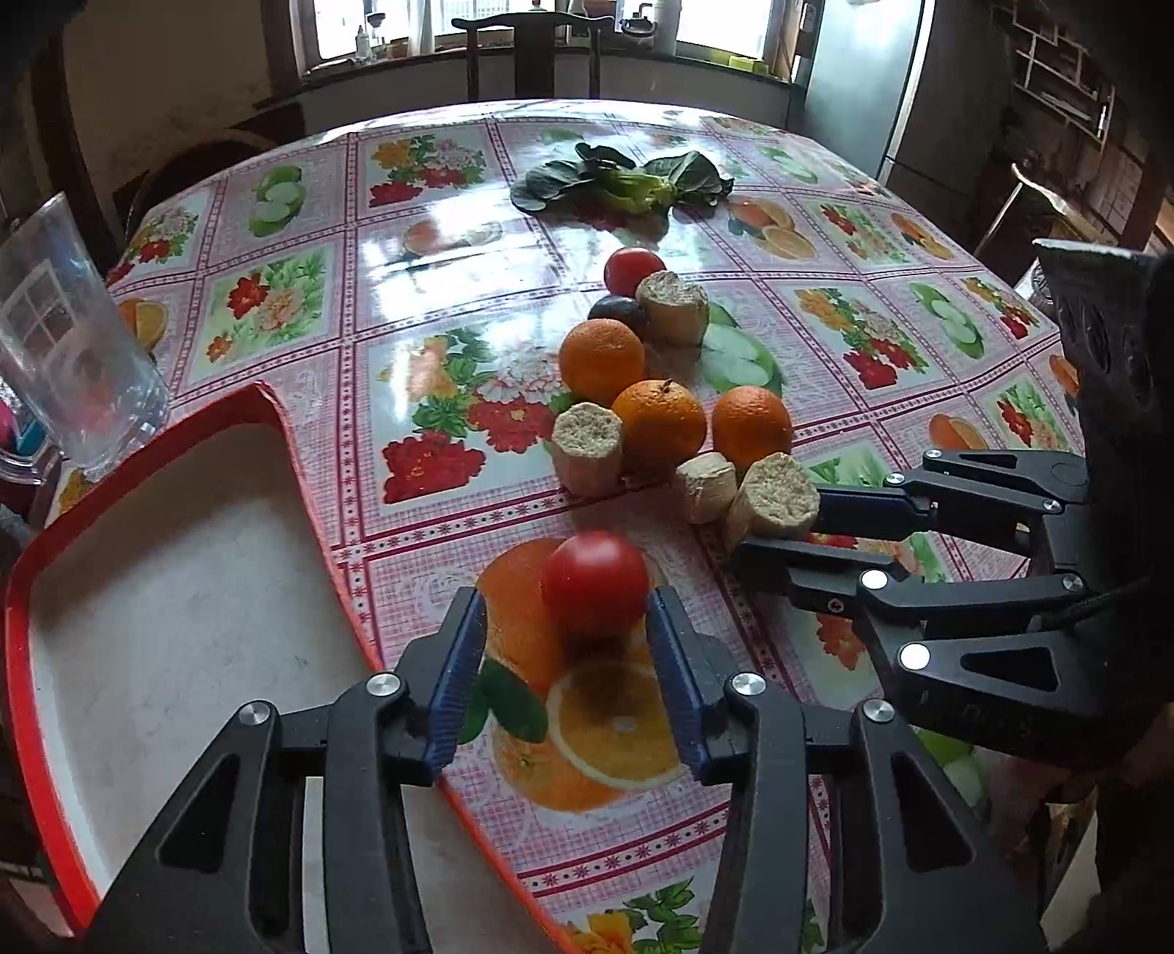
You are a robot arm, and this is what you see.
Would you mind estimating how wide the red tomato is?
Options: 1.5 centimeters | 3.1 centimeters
3.1 centimeters
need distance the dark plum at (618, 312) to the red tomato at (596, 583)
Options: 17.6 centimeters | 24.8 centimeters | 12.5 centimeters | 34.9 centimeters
12.5 centimeters
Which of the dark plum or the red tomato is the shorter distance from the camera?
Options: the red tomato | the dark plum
the red tomato
